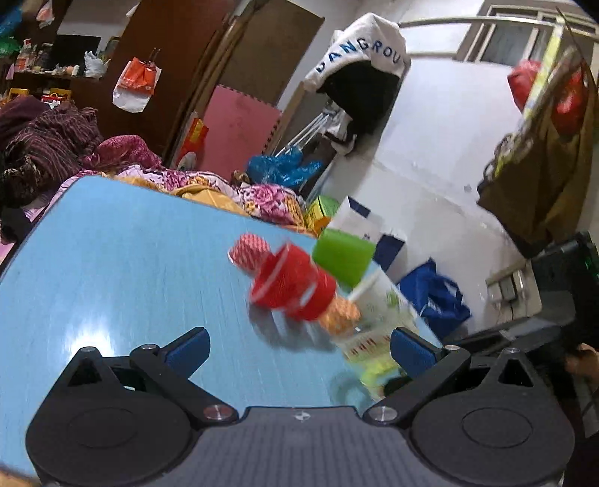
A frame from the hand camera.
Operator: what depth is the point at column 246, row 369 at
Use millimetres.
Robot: It's 213 millimetres away.
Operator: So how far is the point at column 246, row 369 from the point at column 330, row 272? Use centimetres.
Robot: About 25.1 centimetres apart.
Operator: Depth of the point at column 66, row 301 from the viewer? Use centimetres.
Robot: About 16.0 centimetres from the camera.
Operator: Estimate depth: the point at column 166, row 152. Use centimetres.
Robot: Estimated at 223.0 centimetres.
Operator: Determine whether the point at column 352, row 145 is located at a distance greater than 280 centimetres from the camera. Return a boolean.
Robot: false
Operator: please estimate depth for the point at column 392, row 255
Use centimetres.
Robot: Around 98.5 centimetres.
